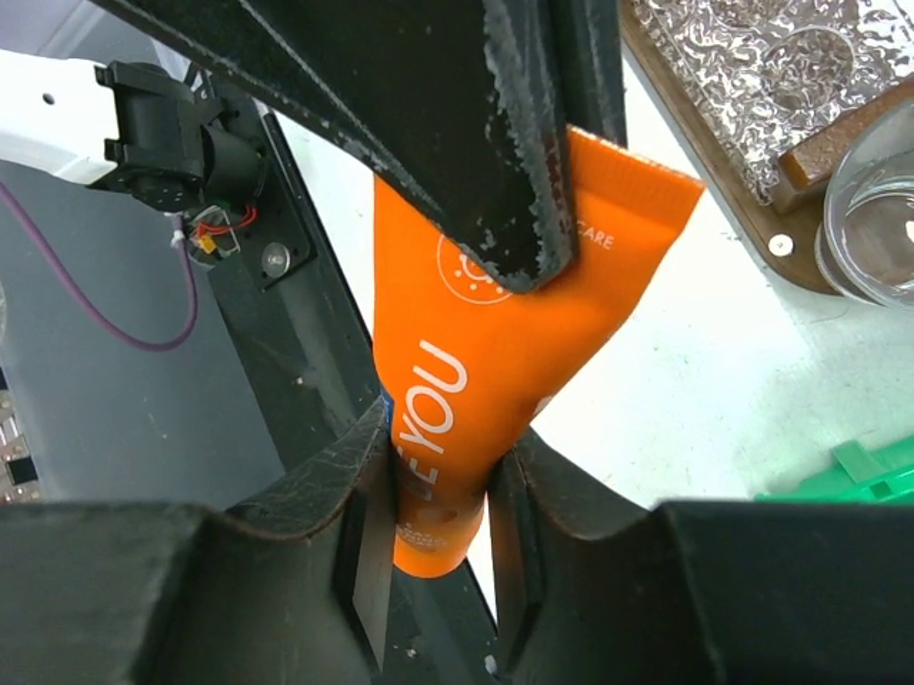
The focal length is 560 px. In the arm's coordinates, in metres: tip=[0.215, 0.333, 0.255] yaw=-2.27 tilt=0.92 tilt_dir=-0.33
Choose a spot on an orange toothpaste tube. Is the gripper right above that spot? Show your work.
Orange toothpaste tube: pixel (474, 356)
Spot straight below the gripper: (606, 357)
Gap right in the image ≈ 0.031 m (measured in the arm's xy plane; from this camera angle, the point appears left of the landing spot)
Gap up in the image ≈ 0.019 m
Image right, in the arm's axes = (cos(yaw), sin(yaw)) = (cos(-2.27), sin(-2.27)) = (-0.644, -0.765)
Image up, in the arm's axes = (-sin(yaw), cos(yaw)) = (0.765, -0.644)
Move = gap right × image right + gap up × image up = 0.031 × (-0.644, -0.765) + 0.019 × (0.765, -0.644) = (-0.005, -0.036) m
Target = tip + move = (0.215, 0.333) + (-0.005, -0.036) = (0.210, 0.297) m
Length of the move = √((-0.005)² + (-0.036)²) = 0.036 m
Lined up (within 0.02 m)? 0.036 ≥ 0.02, so no
